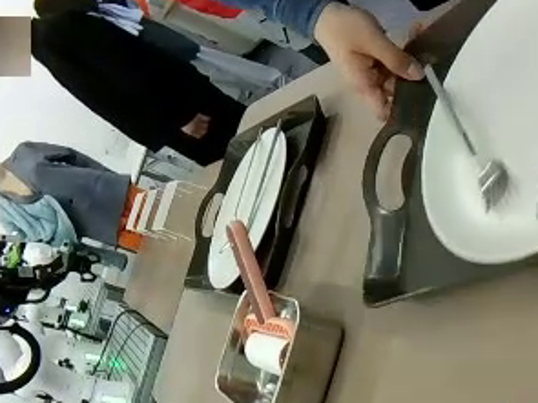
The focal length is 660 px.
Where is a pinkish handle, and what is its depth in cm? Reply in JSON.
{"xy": [237, 234], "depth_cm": 65.6}
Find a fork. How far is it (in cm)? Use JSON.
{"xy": [493, 174], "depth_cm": 47.7}
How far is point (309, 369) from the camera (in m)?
0.60
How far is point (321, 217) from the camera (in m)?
0.77
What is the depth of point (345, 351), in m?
0.62
